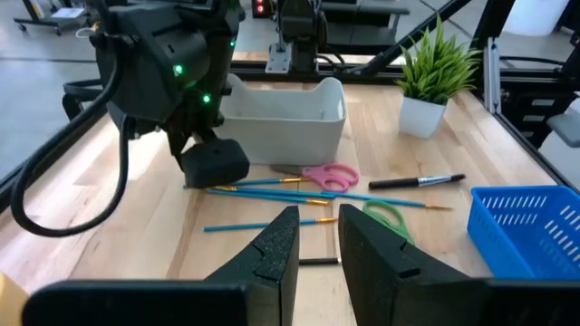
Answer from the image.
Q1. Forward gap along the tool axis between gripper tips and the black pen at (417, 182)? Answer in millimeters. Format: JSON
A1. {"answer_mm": 270}

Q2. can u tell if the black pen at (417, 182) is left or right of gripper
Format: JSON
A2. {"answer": "right"}

